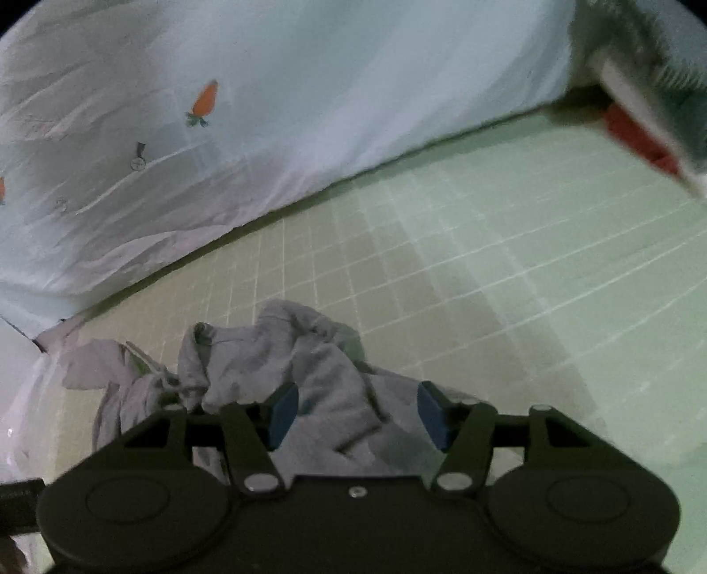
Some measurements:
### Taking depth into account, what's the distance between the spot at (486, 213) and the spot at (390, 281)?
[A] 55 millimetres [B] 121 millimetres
B

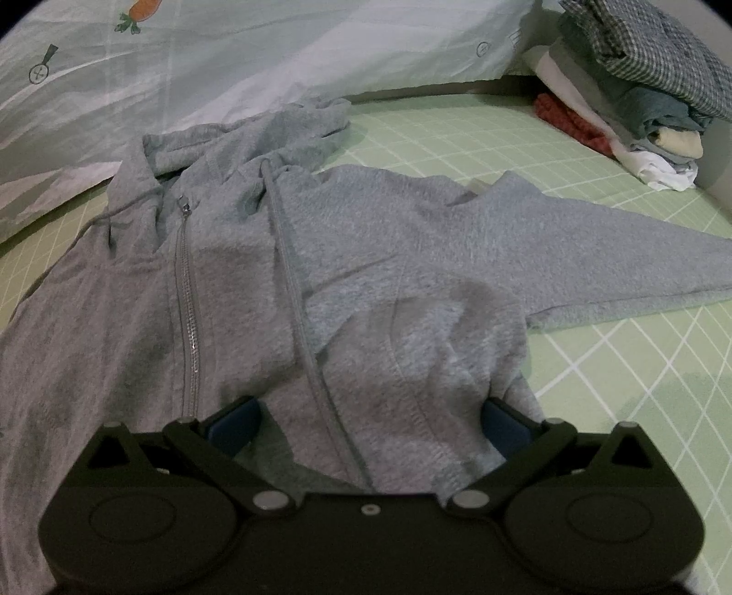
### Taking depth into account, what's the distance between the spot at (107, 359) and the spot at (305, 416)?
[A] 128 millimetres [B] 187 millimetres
A

